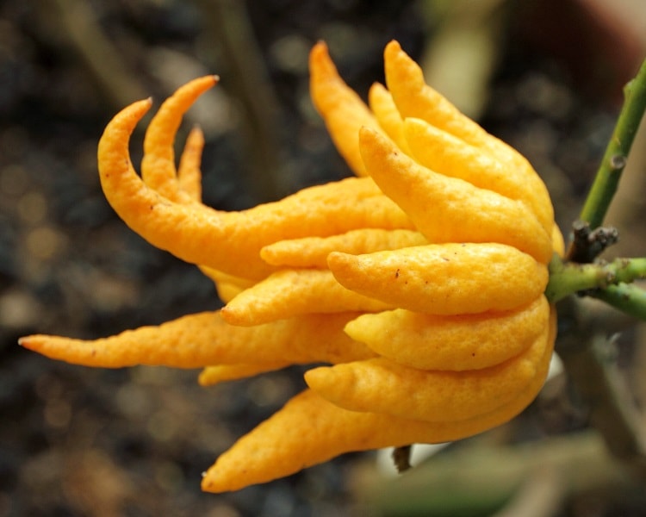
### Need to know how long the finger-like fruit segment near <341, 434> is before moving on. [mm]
I make the finger-like fruit segment near <341, 434> about 105 mm.

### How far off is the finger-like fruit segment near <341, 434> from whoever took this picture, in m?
About 0.34 m.

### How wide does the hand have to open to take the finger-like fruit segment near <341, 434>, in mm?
20 mm

